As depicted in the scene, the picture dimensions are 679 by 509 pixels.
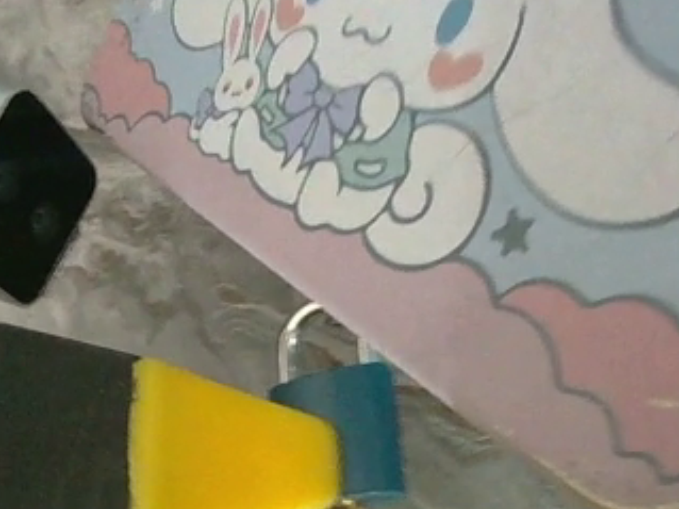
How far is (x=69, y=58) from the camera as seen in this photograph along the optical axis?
39.4cm

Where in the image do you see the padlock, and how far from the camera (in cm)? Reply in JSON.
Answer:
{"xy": [354, 422], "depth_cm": 14.7}

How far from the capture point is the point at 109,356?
0.143 m

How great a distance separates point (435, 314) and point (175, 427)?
53 millimetres

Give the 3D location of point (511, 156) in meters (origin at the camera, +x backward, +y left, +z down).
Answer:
(-0.109, -0.022, -0.012)

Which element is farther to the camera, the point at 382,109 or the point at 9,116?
the point at 9,116

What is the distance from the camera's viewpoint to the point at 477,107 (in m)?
0.115

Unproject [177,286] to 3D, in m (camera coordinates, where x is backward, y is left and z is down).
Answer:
(-0.277, 0.055, 0.011)

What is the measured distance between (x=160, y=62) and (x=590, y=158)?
10.6cm

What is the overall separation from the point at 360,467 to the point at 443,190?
5.5cm

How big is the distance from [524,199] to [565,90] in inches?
0.57

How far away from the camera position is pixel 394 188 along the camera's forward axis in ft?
0.395

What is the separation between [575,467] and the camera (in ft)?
0.298

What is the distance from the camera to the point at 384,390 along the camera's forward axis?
15.0 cm

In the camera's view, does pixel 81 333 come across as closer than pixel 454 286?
No

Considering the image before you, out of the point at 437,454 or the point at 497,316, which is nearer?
the point at 497,316

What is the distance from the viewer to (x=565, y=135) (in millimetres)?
105

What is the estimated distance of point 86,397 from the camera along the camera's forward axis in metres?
0.140
